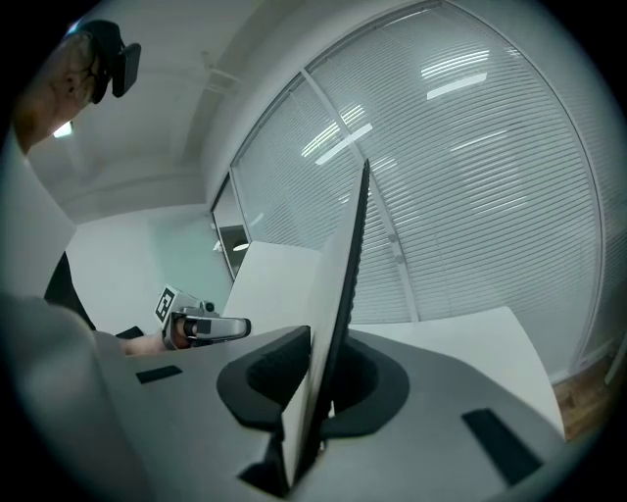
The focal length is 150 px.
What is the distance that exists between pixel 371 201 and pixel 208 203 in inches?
92.69

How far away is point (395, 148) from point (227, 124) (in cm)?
193.6

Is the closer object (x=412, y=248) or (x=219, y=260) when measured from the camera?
(x=412, y=248)

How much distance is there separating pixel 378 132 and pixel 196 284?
2.52 m

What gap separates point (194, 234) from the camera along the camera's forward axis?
1.83 meters

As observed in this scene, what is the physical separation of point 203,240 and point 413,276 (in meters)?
2.50

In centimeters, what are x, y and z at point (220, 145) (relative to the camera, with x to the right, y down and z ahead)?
(-119.8, -132.6, 148.6)

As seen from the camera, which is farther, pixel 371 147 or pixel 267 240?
pixel 267 240

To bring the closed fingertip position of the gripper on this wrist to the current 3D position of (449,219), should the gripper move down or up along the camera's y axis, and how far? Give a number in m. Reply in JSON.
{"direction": "up", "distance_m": 0.188}

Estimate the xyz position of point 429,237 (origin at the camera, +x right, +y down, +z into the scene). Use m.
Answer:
(0.543, -0.052, 0.593)

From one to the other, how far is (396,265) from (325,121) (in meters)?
0.96

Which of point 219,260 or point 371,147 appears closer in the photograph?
point 371,147

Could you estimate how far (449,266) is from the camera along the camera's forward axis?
21.81 inches

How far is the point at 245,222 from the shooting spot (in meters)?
1.49

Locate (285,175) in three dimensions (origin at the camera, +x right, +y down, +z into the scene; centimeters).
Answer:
(-21.5, -55.5, 103.6)

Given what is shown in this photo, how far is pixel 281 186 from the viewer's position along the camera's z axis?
1.08 m

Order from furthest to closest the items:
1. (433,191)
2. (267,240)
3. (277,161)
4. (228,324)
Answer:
(267,240), (277,161), (433,191), (228,324)

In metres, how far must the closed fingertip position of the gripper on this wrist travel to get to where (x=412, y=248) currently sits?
0.73

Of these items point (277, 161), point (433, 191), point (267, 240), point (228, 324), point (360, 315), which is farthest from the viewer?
point (267, 240)

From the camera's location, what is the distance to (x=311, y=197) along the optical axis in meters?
0.94

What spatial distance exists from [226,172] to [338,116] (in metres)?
1.43

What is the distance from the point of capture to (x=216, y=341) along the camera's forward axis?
0.19 m

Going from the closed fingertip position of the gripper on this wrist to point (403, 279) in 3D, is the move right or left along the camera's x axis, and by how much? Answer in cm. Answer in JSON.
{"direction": "right", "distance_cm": 46.3}

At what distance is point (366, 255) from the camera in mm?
791

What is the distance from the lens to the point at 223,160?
147.5 centimetres

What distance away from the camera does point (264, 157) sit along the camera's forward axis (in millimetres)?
1144

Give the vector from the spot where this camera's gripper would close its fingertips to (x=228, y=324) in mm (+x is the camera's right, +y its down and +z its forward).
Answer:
(-127, 65, 93)
